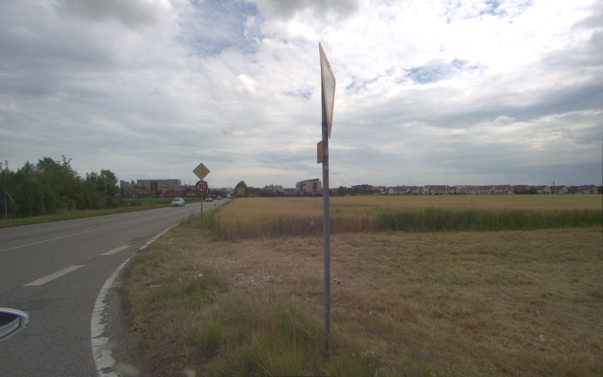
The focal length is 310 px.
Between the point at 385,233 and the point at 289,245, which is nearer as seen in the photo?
the point at 289,245

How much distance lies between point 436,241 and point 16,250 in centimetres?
1349

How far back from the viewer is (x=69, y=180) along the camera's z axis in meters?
40.9

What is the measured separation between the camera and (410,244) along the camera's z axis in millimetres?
10106

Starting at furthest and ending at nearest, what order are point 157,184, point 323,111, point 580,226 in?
1. point 157,184
2. point 580,226
3. point 323,111

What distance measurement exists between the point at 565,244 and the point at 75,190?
5169 centimetres

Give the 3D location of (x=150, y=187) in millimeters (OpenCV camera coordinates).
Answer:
(-26596, -1096, 54246)

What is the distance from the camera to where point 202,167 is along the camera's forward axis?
15.2 meters

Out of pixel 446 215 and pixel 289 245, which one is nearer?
pixel 289 245

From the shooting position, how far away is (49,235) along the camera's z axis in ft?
44.6

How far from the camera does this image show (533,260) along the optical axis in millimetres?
7877

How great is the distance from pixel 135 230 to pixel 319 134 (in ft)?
46.2

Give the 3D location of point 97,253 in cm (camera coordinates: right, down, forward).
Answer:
(-560, 155, 844)

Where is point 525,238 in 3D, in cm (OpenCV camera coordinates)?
(807, 155, 1114)

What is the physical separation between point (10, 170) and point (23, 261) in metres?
32.3

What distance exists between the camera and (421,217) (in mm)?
14872

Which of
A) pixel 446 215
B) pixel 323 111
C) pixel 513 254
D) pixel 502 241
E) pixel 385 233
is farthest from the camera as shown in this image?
pixel 446 215

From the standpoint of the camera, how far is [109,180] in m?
55.4

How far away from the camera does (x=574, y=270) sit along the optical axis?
22.3 ft

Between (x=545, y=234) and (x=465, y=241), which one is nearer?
(x=465, y=241)

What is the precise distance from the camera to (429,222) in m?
14.4

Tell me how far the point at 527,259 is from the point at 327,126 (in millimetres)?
7903

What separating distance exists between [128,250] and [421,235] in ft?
33.8
